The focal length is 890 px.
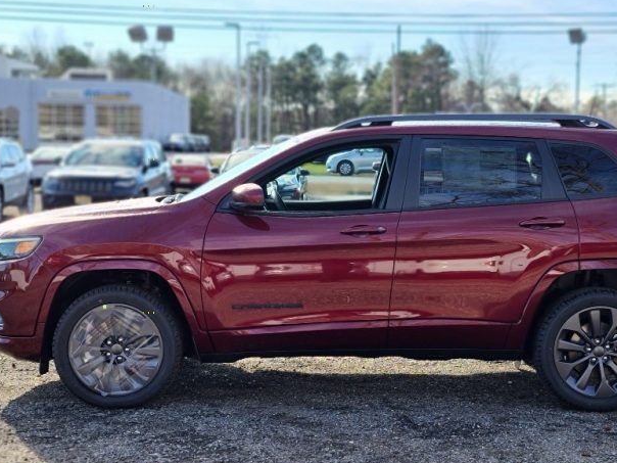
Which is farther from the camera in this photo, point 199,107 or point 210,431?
point 199,107

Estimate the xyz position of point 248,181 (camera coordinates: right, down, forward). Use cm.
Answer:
(-38, -32, 572)

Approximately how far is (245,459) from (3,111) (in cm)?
1554

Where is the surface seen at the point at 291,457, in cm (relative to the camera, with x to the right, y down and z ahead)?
(-9, 125, 489)

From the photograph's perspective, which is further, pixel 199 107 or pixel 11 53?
pixel 199 107

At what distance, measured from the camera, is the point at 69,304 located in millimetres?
5622

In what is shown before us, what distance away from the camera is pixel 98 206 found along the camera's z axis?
5.93m

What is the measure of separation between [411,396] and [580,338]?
47.5 inches

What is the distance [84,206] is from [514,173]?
287cm

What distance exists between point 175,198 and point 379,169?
1.37 metres

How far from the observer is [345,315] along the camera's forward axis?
5.57 meters

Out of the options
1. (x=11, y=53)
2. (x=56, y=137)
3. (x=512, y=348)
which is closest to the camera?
(x=512, y=348)

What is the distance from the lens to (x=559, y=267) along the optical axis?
5.64 m

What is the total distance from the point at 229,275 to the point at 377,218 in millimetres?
998

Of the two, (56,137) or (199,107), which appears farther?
(56,137)

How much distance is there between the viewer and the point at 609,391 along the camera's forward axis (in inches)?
225

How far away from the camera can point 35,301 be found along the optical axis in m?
5.45

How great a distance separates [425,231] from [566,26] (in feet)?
12.1

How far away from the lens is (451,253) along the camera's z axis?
5.58 metres

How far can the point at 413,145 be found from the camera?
19.1 feet

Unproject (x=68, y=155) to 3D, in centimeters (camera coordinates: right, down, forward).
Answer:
(-440, -139, 1656)

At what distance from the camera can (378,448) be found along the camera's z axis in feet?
16.6

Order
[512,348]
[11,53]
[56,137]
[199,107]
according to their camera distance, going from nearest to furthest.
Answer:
[512,348] → [11,53] → [199,107] → [56,137]
